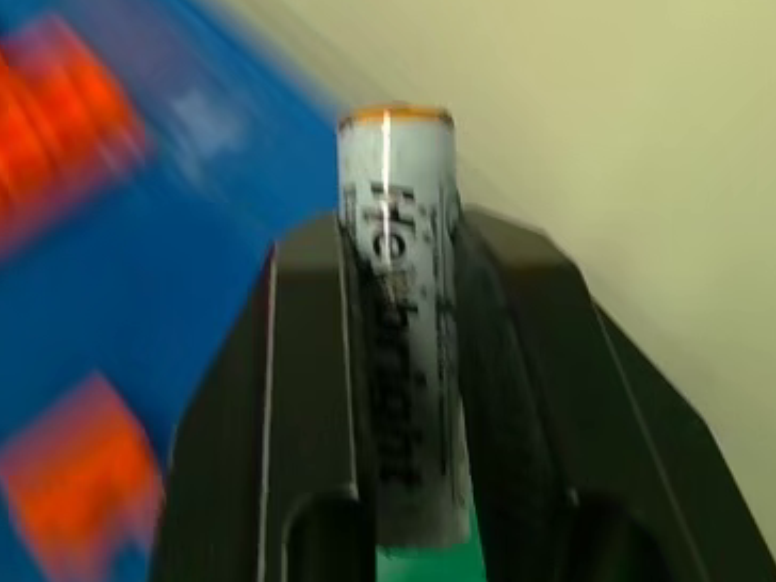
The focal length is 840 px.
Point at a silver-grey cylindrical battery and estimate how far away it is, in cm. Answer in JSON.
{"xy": [399, 320], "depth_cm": 8.6}
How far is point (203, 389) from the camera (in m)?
0.067
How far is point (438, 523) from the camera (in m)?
0.086
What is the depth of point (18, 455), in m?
0.194
